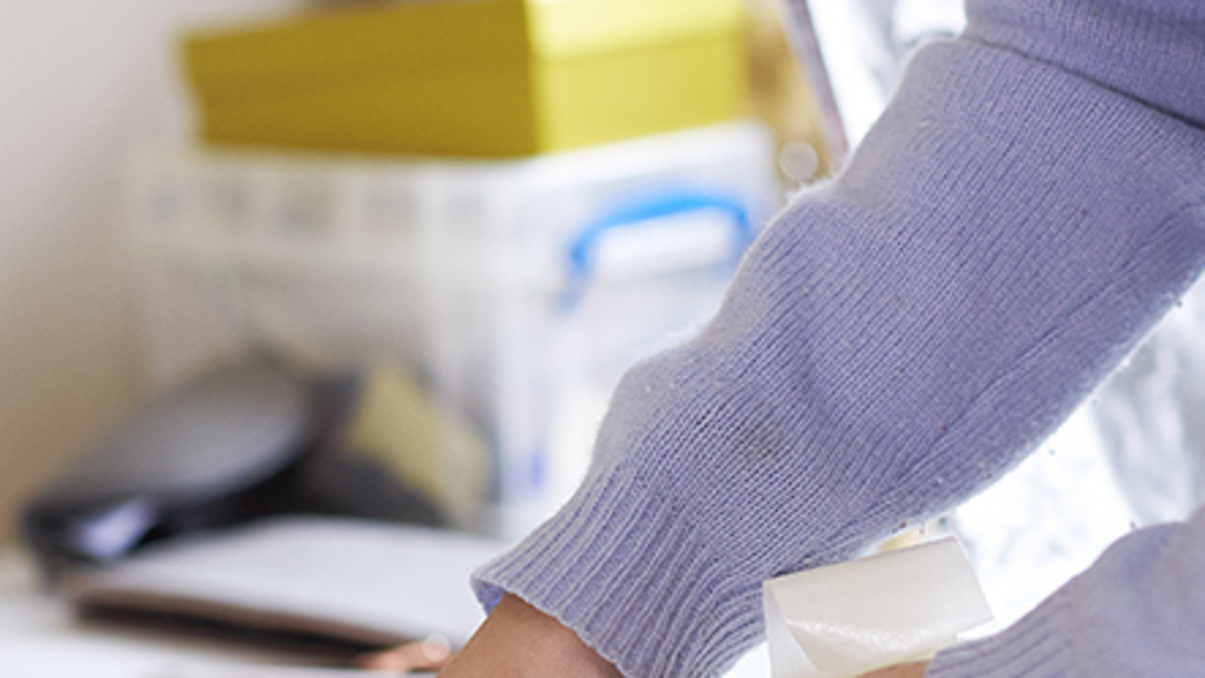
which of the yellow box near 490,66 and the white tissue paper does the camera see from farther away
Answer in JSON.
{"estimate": "yellow box"}
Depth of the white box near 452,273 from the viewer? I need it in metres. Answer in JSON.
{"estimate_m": 1.67}
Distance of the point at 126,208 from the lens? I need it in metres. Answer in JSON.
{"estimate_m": 1.88}
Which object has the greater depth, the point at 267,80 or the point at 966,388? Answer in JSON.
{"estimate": "point at 267,80"}
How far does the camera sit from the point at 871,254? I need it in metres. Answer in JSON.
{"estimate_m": 1.02}
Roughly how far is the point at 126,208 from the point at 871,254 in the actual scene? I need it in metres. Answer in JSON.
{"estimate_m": 0.99}
